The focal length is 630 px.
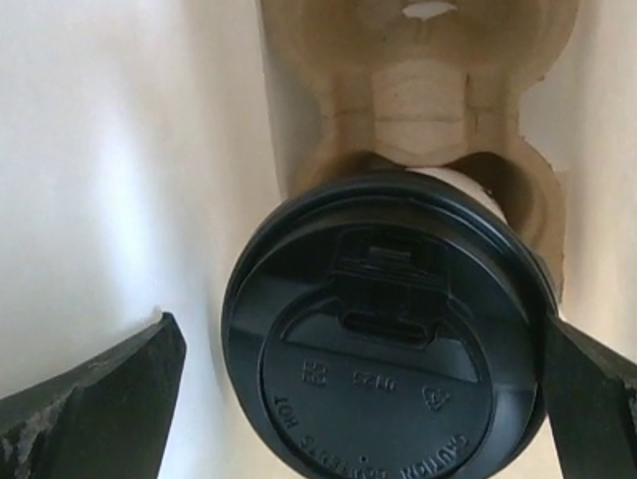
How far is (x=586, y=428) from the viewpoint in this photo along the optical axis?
0.11m

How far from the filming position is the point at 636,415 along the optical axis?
0.290ft

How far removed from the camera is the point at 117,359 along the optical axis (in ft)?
0.40

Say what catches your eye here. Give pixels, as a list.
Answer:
- black lid (388, 358)
- brown pulp carrier (420, 12)

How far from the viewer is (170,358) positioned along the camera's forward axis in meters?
0.15
